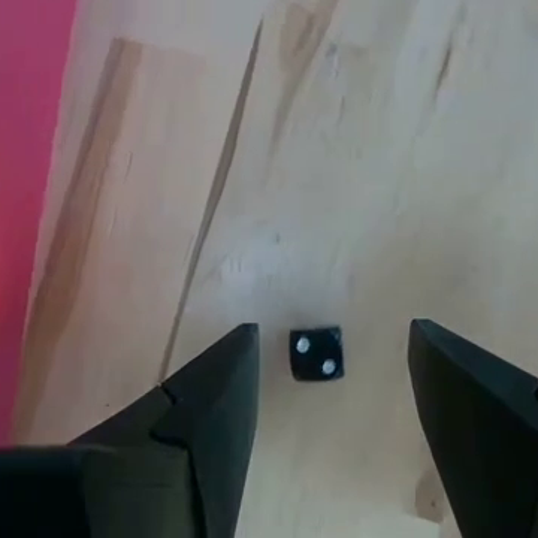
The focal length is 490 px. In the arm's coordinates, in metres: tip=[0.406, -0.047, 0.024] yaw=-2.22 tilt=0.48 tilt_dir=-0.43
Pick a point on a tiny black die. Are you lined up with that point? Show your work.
Tiny black die: at (316, 354)
Where the gripper would land: (345, 346)
Gap right in the picture ≈ -0.007 m
Gap up in the picture ≈ -0.002 m
Picture right, in the arm's axes = (cos(yaw), sin(yaw)) = (cos(-2.22), sin(-2.22)) = (-0.605, -0.797)
Picture up, in the arm's axes = (-sin(yaw), cos(yaw)) = (0.797, -0.605)
Move = gap right · picture right + gap up · picture up = -0.007 · (-0.605, -0.797) + (-0.002) · (0.797, -0.605) = (0.003, 0.007) m
New position = tip + move = (0.406, -0.047) + (0.003, 0.007) = (0.409, -0.040) m
Length of the move = √(0.003² + 0.007²) = 0.008 m
Lined up (within 0.02 m)? 0.008 < 0.02, so yes
